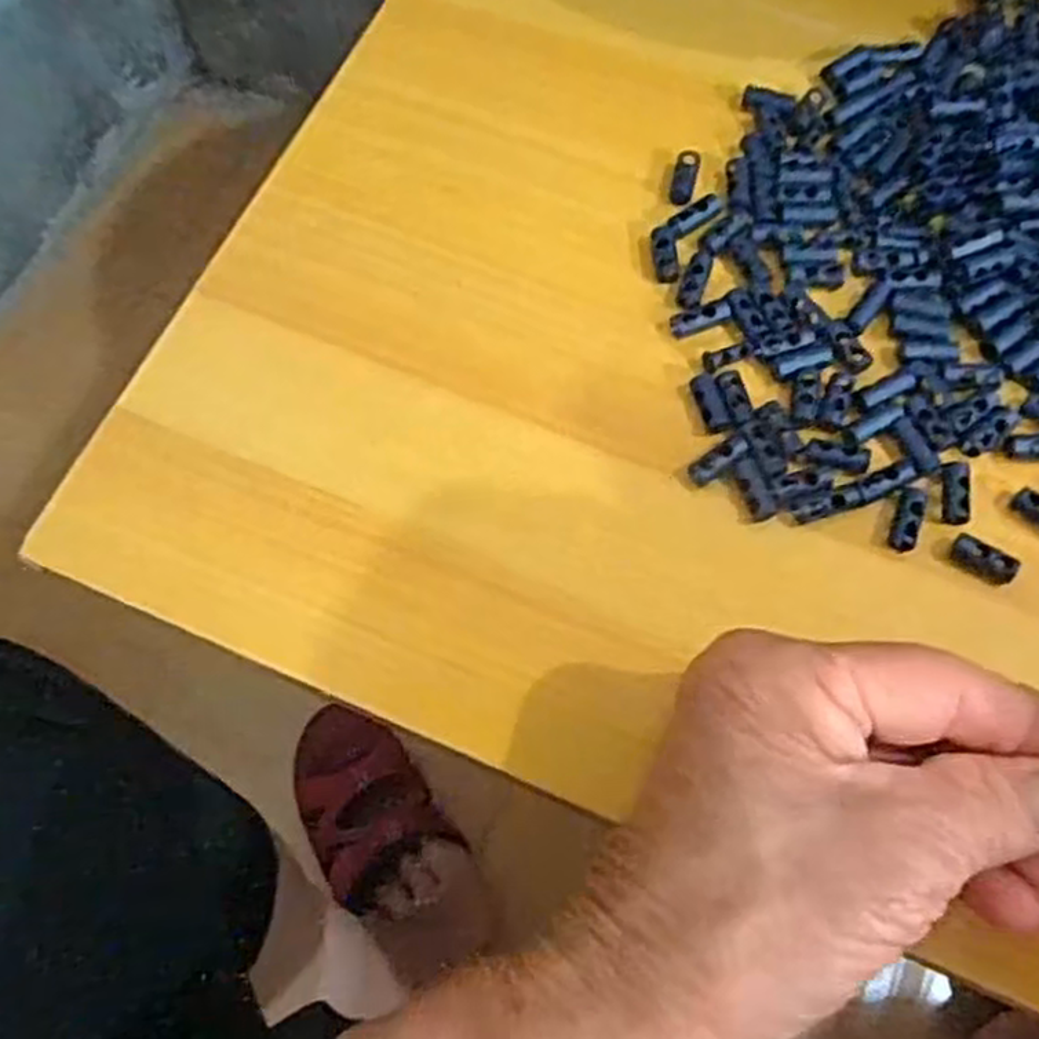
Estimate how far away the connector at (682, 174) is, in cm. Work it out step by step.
Edge pixels: (690, 150), (677, 206)
Real size ≈ 2.0 cm
Size in the image = √((690 − 677)² + (206 − 150)²) = 57 px
Focal length ≈ 980 px
Depth = focal length × real size / size in the image = 980 × 2.0 / 57 = 34.4 cm
